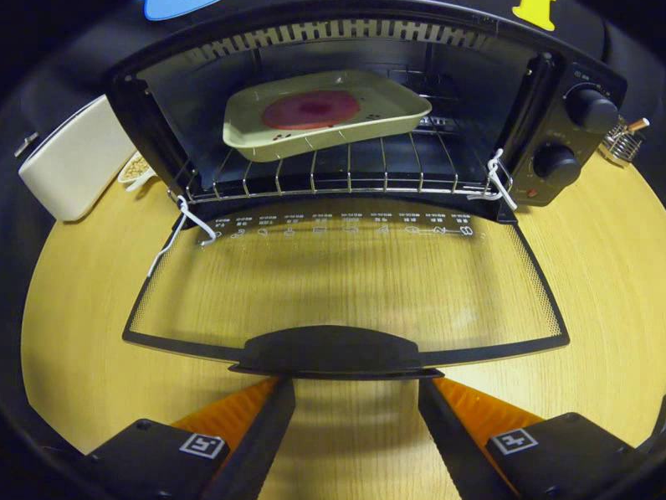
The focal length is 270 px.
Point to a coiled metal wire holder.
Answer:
(622, 141)

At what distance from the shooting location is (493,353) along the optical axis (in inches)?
5.76

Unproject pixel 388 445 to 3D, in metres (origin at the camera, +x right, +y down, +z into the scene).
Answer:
(0.031, 0.136, 0.123)

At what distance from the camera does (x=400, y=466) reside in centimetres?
11.3

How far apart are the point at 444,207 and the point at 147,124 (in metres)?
0.254

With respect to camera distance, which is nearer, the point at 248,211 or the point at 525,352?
the point at 525,352

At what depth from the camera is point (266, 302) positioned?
182 millimetres

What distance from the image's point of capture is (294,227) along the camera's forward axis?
220mm

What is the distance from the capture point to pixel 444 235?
201 mm

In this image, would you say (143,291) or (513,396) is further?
(143,291)

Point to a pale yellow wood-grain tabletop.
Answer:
[604,275]

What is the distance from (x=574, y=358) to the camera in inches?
5.26

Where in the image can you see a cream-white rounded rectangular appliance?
(75, 160)

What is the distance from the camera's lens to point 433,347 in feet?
0.509

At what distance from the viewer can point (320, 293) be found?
183 mm

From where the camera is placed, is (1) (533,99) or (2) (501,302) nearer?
(1) (533,99)

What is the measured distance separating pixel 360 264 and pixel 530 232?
15.9cm

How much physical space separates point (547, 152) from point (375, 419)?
23.5cm

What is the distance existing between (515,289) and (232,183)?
0.241 meters

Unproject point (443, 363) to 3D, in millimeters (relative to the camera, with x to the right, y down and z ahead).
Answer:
(68, 80, 146)
